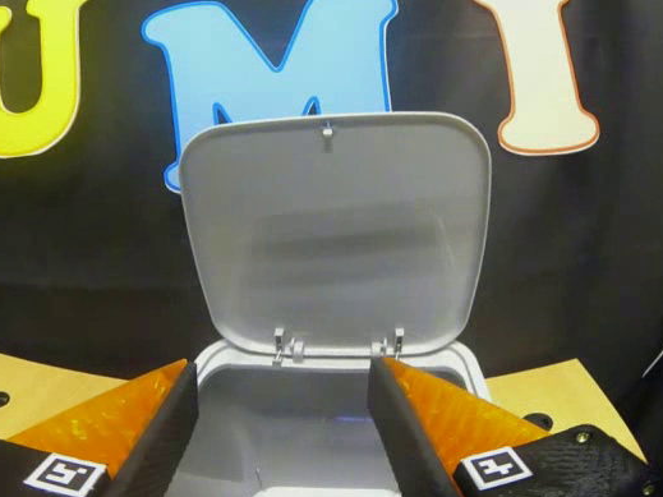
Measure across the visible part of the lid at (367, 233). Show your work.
Physical size: about 20.5 cm
Opposite edges: (190, 241), (485, 229)
Size in pixels = sqrt((485 - 190)^2 + (241 - 229)^2) = 295 px
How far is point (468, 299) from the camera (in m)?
0.269
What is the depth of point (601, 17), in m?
0.456
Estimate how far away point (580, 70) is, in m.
0.485
